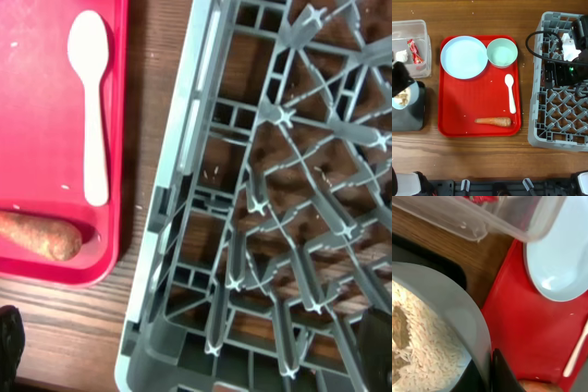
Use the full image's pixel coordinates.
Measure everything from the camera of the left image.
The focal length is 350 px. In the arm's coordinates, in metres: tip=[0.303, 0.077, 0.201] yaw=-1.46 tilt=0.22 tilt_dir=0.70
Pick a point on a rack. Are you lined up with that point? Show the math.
Rack: pixel (180, 116)
Going straight down, the gripper lands at: (222, 177)
Error right in the picture ≈ -0.020 m
Error up in the picture ≈ 0.052 m
Picture right, in the arm's axes = (cos(yaw), sin(yaw)) = (cos(-1.46), sin(-1.46)) = (0.111, -0.994)
Picture up, in the arm's axes = (-sin(yaw), cos(yaw)) = (0.994, 0.111)
Move = error right × picture right + error up × picture up = -0.020 × (0.111, -0.994) + 0.052 × (0.994, 0.111) = (0.049, 0.026) m
Target = tip + move = (0.303, 0.077) + (0.049, 0.026) = (0.352, 0.103) m
Length of the move = √(0.049² + 0.026²) = 0.055 m
Lined up (within 0.02 m)? 0.055 ≥ 0.02, so no
